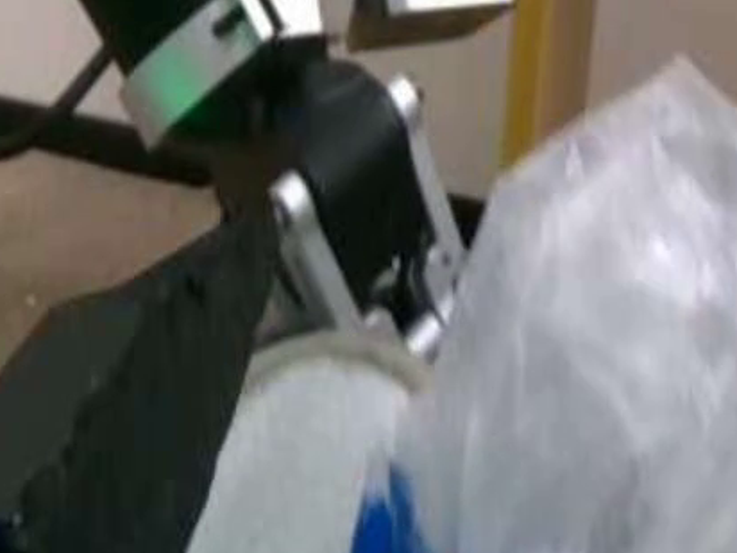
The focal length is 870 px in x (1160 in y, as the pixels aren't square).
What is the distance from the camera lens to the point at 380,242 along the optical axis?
8.10 inches

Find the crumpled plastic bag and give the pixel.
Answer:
(673, 360)

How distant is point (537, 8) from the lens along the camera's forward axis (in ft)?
1.318

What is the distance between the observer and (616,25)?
1.010 meters

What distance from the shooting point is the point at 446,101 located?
1.096 m

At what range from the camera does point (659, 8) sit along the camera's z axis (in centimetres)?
99.0

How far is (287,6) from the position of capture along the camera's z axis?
0.203m

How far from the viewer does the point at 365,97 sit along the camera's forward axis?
0.206 meters

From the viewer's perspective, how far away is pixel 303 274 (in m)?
0.199
